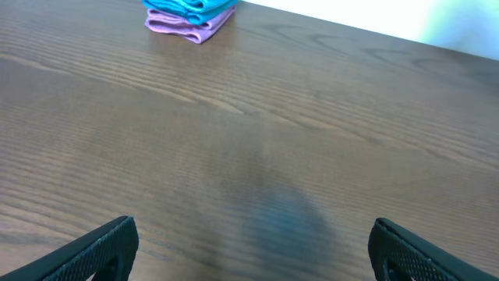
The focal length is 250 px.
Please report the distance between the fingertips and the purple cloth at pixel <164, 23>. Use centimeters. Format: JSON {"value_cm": 40.8}
